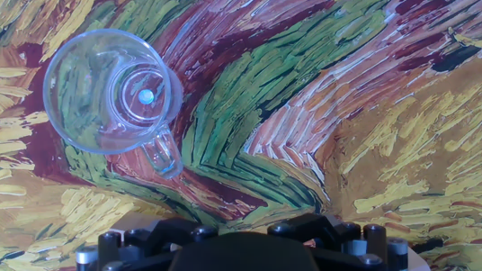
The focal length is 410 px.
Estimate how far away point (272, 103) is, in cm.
41.9
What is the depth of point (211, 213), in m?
0.42
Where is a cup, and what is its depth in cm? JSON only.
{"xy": [114, 90], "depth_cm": 41.4}
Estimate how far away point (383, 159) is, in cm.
42.1
